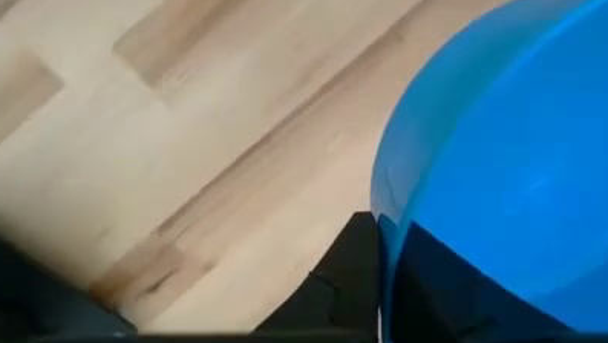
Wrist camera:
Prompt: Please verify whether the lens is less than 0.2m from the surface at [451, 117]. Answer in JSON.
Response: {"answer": true}

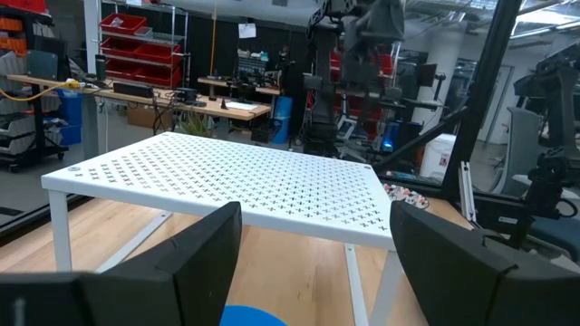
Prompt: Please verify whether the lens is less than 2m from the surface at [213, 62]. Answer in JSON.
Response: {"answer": false}

